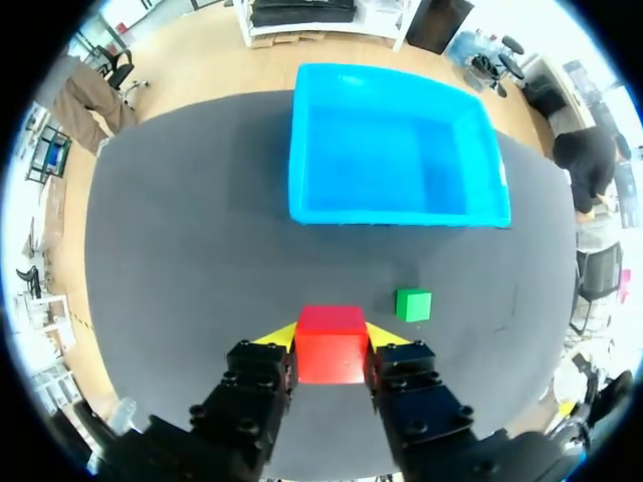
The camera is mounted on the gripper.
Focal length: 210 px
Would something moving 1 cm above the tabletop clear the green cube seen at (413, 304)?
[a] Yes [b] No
b
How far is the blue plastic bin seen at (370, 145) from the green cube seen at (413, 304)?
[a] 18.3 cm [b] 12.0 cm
a
